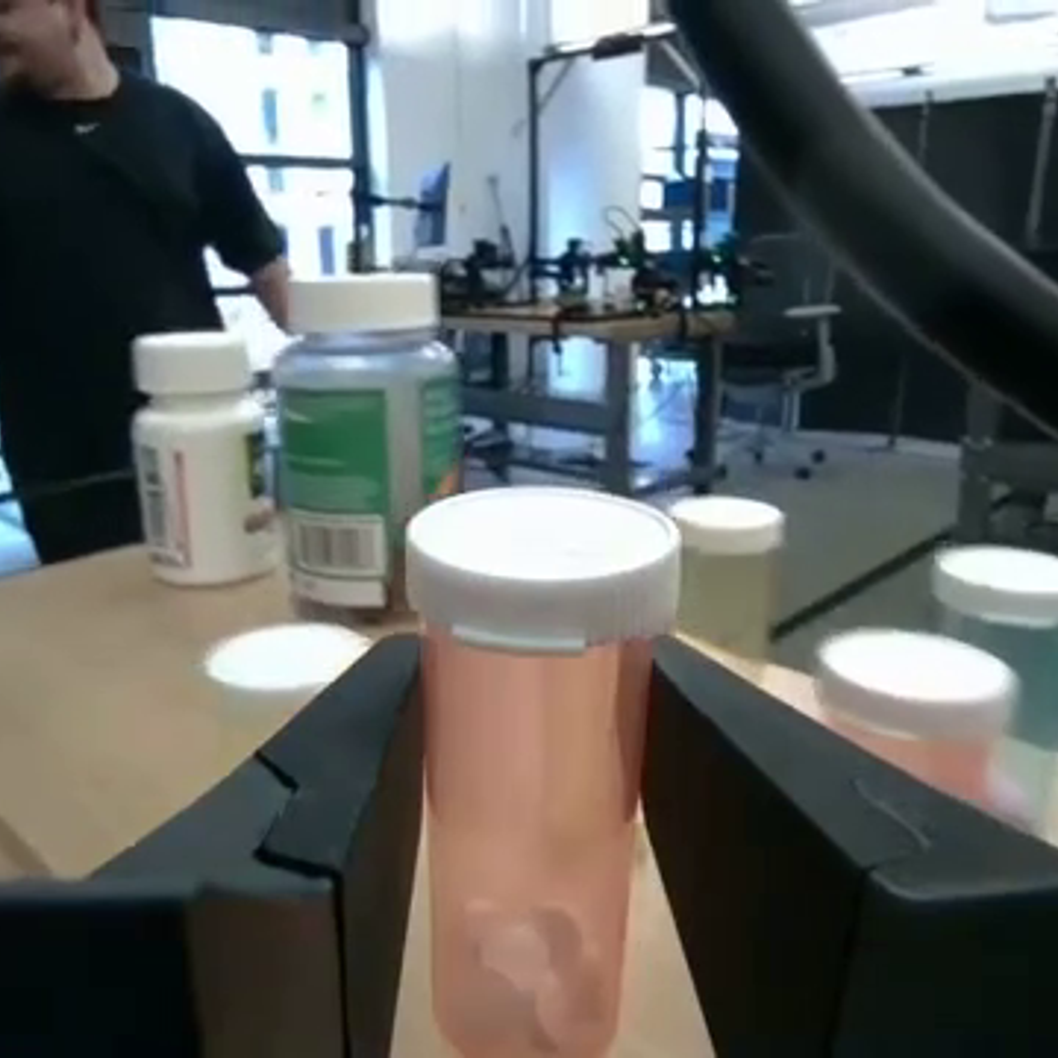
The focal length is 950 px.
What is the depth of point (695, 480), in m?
3.792
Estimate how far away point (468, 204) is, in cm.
483.5
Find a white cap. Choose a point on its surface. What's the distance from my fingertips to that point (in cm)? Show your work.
Where the fingertips would meet: pixel (552, 681), depth ≈ 10.9 cm
White cap: pixel (539, 562), depth ≈ 9.0 cm
Forward = object depth - fingertip depth = 9.0 - 10.9 = -1.9 cm
Right of the fingertips ≈ -0.3 cm
Down from the fingertips ≈ -1.4 cm
Distance = √(forward² + right² + down²) = √((-1.9)² + (-0.3)² + (-1.4)²) = 2.4 cm
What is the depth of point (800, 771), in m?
0.073
